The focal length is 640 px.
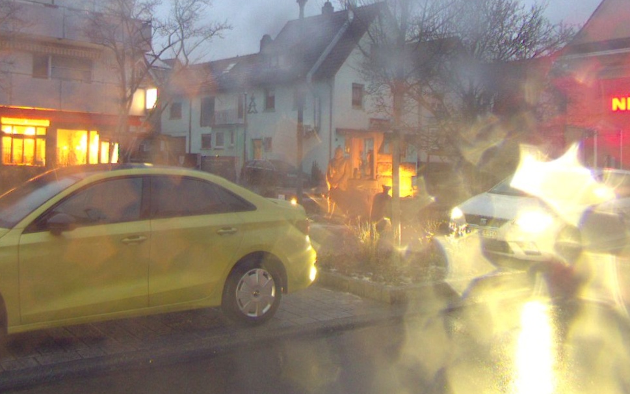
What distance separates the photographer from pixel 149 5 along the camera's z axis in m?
11.7

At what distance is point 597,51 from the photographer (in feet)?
120

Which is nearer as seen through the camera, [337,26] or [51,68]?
[337,26]

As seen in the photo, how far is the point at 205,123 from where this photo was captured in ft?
151

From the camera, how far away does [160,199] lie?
552cm

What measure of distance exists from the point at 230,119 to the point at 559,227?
33.6m

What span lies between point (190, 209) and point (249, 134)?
36.7 meters

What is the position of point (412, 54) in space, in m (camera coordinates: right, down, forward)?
(1.25, -1.80, 8.63)

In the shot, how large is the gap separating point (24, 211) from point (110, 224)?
0.69 m

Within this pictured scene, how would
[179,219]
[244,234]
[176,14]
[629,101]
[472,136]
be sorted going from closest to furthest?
[179,219]
[244,234]
[176,14]
[472,136]
[629,101]

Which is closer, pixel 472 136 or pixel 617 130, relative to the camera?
pixel 472 136

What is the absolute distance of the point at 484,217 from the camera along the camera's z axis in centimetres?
1003

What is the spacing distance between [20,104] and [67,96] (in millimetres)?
1932

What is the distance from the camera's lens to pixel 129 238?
5.12m

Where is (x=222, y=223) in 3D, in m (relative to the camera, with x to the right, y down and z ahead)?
(-0.84, 0.23, 5.72)

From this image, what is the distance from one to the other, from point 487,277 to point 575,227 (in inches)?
96.0

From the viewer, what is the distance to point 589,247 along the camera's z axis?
411 inches

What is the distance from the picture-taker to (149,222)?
527 centimetres

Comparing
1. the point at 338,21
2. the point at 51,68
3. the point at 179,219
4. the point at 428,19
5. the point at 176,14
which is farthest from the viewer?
the point at 51,68

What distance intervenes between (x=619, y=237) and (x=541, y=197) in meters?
1.82

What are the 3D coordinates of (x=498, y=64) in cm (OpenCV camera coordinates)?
(494, -353, 1849)

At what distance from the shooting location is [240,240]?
19.1 ft
